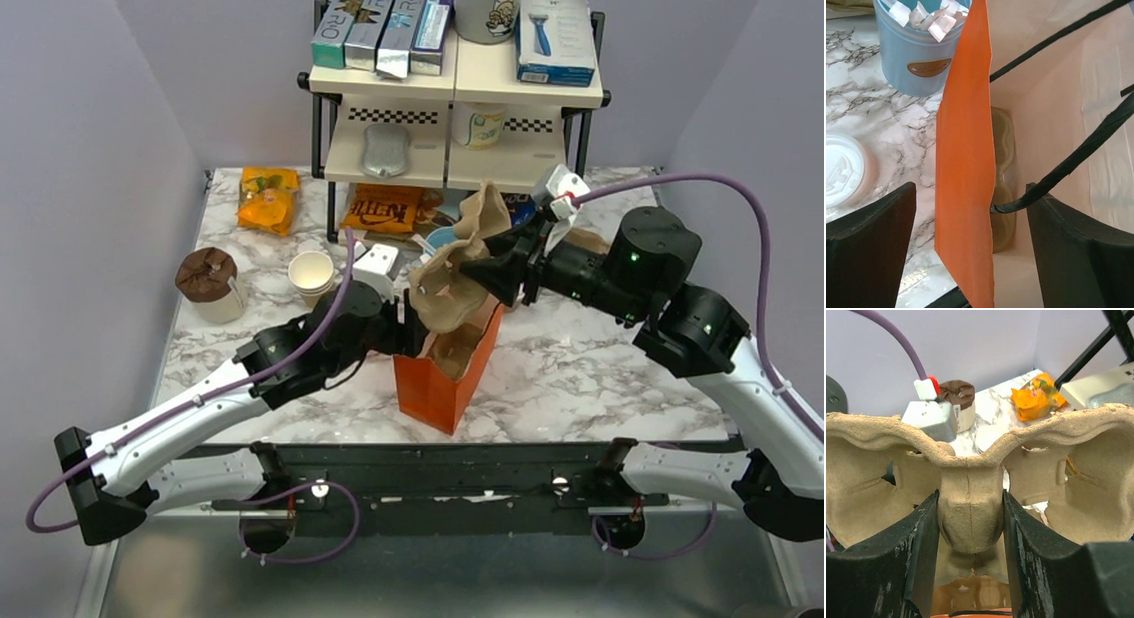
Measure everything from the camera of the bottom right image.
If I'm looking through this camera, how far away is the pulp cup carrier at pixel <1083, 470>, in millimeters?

175 mm

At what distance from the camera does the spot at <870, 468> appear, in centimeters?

16.6 cm

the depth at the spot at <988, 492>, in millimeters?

131 mm

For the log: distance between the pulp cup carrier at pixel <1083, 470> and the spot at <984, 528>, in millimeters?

86 mm

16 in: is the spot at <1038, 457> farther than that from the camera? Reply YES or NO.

NO

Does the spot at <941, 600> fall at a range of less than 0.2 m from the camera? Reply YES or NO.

NO

